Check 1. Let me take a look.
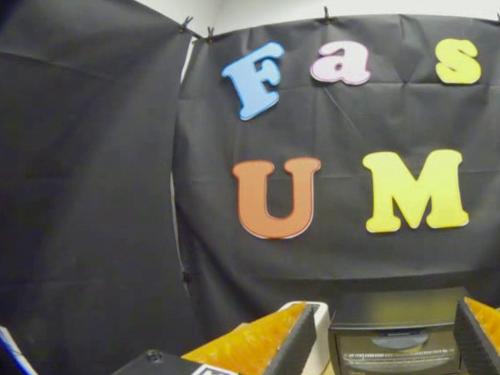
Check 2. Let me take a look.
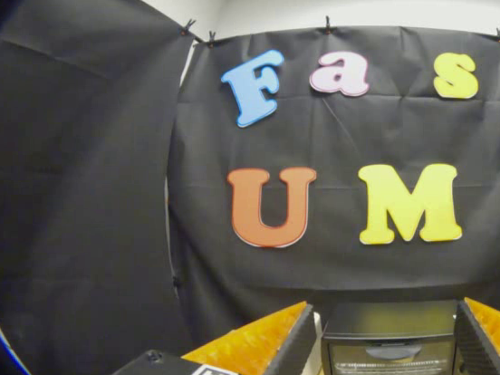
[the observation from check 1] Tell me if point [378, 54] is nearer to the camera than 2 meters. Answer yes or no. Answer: yes
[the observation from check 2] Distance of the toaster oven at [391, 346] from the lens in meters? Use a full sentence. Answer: The camera is separated from the toaster oven at [391, 346] by 0.431 meters.
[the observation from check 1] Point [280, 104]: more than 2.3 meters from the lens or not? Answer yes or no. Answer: no
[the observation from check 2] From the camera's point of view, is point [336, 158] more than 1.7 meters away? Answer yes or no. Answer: no
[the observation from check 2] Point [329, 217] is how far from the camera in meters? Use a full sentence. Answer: Relative to the camera, point [329, 217] sits at a depth of 0.934 meters.
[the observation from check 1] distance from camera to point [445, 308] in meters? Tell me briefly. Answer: The distance between the lens and point [445, 308] is 0.468 meters.
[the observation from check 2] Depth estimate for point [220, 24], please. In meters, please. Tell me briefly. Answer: The photo places point [220, 24] at a depth of 1.592 meters.
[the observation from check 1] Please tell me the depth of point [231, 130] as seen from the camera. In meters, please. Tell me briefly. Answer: Point [231, 130] sits 1.111 meters from the camera.
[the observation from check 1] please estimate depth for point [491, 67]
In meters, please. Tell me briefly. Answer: The camera sees point [491, 67] at a depth of 0.779 meters.
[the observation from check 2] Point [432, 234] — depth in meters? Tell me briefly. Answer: Point [432, 234] sits 0.803 meters from the camera.
